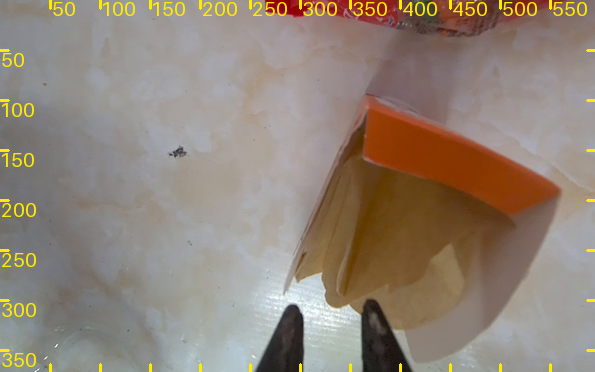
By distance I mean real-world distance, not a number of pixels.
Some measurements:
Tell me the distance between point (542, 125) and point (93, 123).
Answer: 29 cm
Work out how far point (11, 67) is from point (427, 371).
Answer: 35 cm
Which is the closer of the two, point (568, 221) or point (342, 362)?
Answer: point (568, 221)
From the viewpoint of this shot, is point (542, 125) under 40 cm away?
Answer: yes
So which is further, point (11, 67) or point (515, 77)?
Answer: point (11, 67)
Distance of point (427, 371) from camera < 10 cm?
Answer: no
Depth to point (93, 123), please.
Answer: 24 cm
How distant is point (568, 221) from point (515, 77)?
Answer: 8 cm
